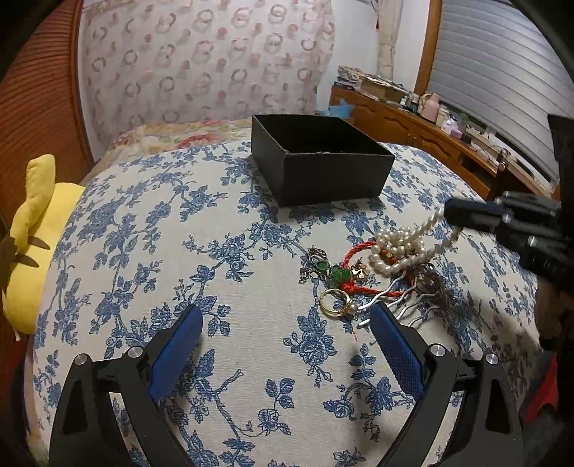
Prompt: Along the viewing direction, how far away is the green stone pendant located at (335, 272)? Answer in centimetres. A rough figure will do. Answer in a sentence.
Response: In camera coordinates, the green stone pendant located at (335, 272) has a depth of 16 centimetres.

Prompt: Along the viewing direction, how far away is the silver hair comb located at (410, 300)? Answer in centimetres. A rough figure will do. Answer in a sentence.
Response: In camera coordinates, the silver hair comb located at (410, 300) has a depth of 15 centimetres.

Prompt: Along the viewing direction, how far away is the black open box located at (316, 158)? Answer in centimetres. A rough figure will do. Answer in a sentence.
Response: In camera coordinates, the black open box located at (316, 158) has a depth of 18 centimetres.

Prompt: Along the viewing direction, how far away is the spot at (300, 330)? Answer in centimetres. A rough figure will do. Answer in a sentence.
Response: In camera coordinates, the spot at (300, 330) has a depth of 13 centimetres.

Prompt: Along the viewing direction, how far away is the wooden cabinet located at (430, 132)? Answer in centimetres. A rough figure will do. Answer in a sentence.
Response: In camera coordinates, the wooden cabinet located at (430, 132) has a depth of 110 centimetres.

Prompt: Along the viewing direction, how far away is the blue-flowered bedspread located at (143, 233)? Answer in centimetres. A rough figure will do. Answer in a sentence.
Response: In camera coordinates, the blue-flowered bedspread located at (143, 233) has a depth of 17 centimetres.

